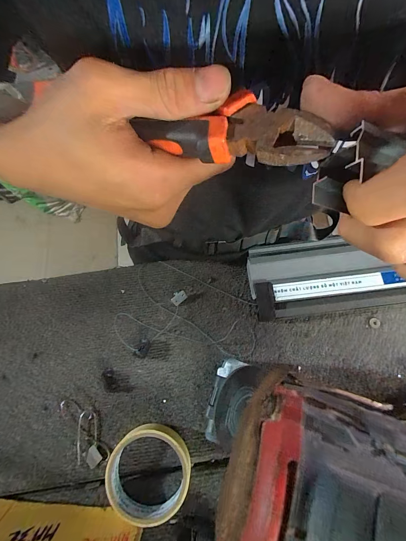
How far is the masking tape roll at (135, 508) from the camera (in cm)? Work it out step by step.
Edges: (148, 423), (148, 527)
True size ~ 11.3 cm
Apparent size = 527 - 423 = 104 px
Focal length ~ 260 px
Distance from the camera = focal length * true size / apparent size = 260 * 11.3 / 104 = 28.2 cm
